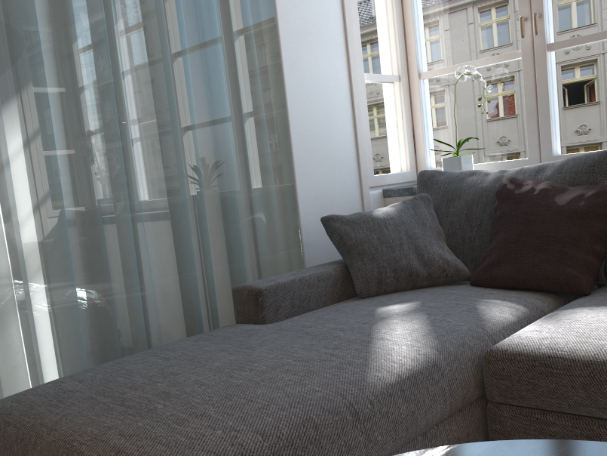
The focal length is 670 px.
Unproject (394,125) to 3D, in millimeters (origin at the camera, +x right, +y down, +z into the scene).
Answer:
(5298, -5908, 39142)

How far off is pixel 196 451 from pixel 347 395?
15.0 inches

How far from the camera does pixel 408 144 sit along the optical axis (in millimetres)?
3580

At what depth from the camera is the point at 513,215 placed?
2.43 metres

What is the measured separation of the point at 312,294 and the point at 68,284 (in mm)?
859

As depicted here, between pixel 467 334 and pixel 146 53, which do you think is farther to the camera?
pixel 146 53

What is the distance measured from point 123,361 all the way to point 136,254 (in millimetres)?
513

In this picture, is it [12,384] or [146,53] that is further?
[146,53]

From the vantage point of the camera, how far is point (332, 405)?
1414 millimetres

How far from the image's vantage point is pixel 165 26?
249cm

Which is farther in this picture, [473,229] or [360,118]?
[360,118]

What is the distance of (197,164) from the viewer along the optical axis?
2566 mm

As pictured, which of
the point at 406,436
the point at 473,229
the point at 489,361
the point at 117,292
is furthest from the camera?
the point at 473,229

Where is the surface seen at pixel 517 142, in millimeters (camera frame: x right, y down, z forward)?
(19511, -7761, 61316)

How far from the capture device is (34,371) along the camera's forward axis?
2.07m

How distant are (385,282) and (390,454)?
3.38ft

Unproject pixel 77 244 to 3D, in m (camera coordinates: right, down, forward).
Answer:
(-0.74, 0.06, 2.20)

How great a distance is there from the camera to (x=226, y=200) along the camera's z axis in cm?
267

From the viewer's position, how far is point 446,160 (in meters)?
3.23

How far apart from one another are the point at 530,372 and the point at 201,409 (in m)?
0.83

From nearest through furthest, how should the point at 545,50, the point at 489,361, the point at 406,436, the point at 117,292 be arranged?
the point at 406,436 < the point at 489,361 < the point at 117,292 < the point at 545,50

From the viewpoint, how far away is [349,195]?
3221 mm

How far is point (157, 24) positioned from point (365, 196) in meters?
1.31
